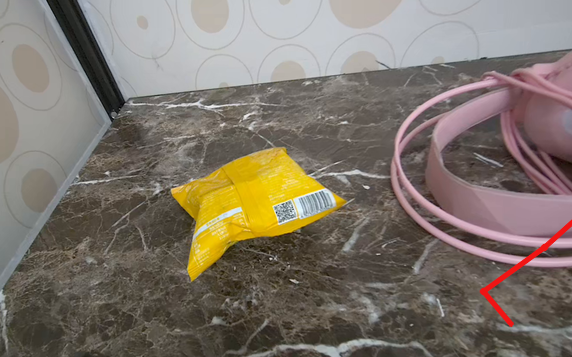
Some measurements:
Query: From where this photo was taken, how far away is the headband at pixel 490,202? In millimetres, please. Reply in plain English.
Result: Looks like 240 mm.
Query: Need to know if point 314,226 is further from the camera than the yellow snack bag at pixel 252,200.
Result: Yes.
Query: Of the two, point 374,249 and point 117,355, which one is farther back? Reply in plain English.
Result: It would be point 374,249.
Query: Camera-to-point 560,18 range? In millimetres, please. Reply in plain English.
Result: It's roughly 476 mm from the lens.
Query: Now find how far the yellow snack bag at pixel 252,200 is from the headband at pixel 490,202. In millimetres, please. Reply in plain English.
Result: Roughly 173 mm.
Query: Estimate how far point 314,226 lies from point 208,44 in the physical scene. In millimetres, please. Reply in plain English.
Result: About 350 mm.
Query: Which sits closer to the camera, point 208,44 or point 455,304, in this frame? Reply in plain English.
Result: It looks like point 455,304 is nearer.
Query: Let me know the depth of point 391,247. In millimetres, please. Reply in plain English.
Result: Somewhere near 259 mm.
